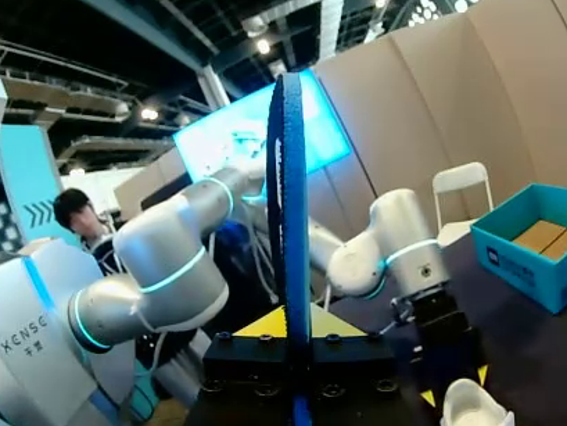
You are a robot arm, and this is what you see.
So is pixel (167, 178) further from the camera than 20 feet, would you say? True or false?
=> False
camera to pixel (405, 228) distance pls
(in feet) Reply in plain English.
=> The estimated depth of pixel (405, 228) from the camera is 1.5 feet.
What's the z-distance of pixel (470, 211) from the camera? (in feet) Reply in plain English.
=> Pixel (470, 211) lies at roughly 6.5 feet from the camera.
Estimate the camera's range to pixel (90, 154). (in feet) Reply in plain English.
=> Relative to the camera, pixel (90, 154) sits at a depth of 16.8 feet.
